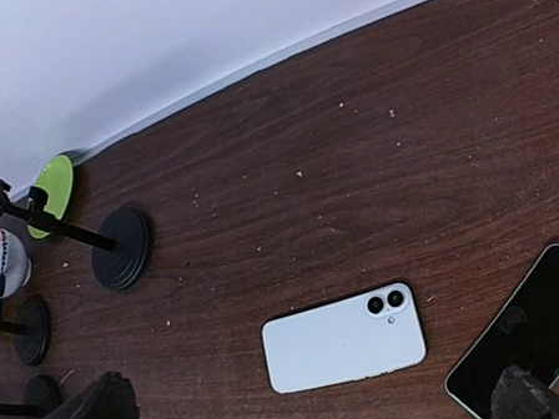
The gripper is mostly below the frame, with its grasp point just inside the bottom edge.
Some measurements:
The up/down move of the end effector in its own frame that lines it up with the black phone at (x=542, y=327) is 5.1 in down.
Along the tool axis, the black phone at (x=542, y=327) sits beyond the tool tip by 5.6 in.
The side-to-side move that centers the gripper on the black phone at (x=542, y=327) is 7.1 in to the right.
